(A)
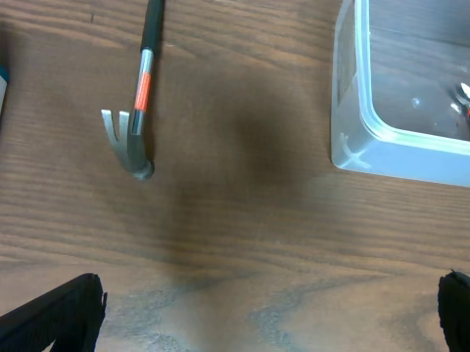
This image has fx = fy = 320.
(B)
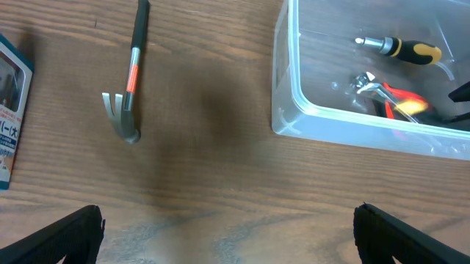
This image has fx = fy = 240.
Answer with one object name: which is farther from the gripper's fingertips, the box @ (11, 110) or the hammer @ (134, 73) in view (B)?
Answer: The box.
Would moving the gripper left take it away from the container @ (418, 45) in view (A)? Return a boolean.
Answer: True
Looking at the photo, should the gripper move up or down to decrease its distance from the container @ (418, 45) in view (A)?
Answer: Up.
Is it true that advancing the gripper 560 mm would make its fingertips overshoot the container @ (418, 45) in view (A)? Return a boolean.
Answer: True
